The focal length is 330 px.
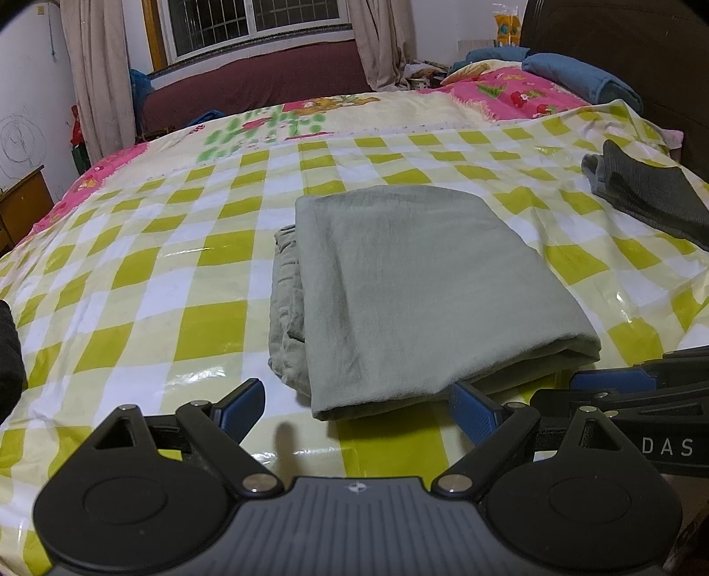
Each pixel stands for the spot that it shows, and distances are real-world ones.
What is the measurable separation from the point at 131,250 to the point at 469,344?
37.5 cm

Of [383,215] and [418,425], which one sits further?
[383,215]

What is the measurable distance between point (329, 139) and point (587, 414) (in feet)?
2.107

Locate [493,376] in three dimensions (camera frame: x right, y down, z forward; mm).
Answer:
(77, 48, 166)

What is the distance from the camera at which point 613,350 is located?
0.188 metres

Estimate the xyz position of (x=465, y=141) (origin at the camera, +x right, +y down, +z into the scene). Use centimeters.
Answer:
(21.5, -28.9, 58.2)

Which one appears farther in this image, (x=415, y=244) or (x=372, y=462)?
(x=415, y=244)

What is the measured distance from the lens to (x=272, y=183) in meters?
0.459

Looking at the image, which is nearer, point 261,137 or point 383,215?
point 383,215

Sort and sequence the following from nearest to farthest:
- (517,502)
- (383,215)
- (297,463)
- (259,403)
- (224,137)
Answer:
(517,502)
(259,403)
(297,463)
(383,215)
(224,137)

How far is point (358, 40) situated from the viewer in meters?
1.690

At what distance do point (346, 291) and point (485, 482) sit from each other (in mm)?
158

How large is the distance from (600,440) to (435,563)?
0.066 meters

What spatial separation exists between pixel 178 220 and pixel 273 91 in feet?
6.143

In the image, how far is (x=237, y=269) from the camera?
28.4 cm

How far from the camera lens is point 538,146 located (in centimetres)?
54.2

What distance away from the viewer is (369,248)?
0.239 meters

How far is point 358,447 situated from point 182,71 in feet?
8.457

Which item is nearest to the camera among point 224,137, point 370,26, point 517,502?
point 517,502

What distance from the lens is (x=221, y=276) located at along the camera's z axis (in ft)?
0.908

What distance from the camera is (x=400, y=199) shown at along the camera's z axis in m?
0.291

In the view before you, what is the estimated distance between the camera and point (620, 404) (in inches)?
3.73

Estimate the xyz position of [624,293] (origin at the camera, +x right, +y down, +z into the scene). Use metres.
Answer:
(0.238, 0.001, 0.221)
